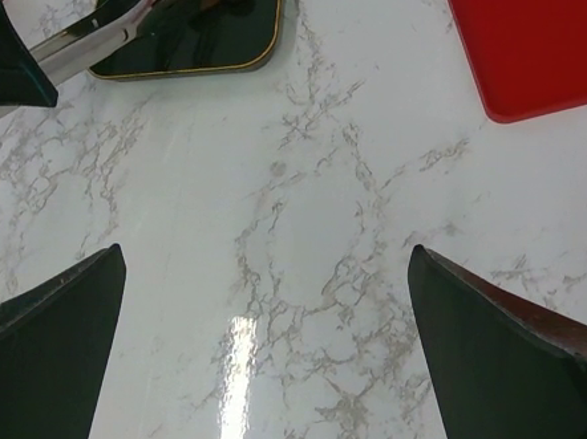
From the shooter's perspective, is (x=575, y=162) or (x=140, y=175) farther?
(x=140, y=175)

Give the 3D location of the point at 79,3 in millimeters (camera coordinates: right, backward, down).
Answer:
(-217, -501, -219)

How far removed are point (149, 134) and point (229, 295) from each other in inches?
6.27

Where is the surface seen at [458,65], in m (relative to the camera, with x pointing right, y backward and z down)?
(0.124, -0.388, -0.116)

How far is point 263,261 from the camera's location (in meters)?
0.39

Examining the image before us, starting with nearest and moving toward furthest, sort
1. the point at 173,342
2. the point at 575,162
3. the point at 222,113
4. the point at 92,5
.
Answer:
the point at 575,162 < the point at 173,342 < the point at 222,113 < the point at 92,5

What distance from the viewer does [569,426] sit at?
7.5cm

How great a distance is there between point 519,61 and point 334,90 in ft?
0.45

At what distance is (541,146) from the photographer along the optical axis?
1.180 ft

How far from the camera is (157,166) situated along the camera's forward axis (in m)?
0.43

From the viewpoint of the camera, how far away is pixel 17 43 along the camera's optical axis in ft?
1.06

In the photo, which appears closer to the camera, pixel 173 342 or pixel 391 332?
pixel 391 332

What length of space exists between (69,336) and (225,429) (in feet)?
0.92

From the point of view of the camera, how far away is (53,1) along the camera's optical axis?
0.51 m

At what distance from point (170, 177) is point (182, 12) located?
147mm

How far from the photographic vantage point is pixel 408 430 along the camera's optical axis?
0.34 meters

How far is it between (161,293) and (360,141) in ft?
0.63

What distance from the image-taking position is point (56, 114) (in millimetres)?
471

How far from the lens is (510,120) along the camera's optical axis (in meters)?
0.36

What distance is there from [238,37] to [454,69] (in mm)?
182

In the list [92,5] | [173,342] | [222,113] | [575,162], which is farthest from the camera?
[92,5]

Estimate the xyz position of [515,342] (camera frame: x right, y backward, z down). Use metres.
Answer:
(0.037, -0.089, 0.021)
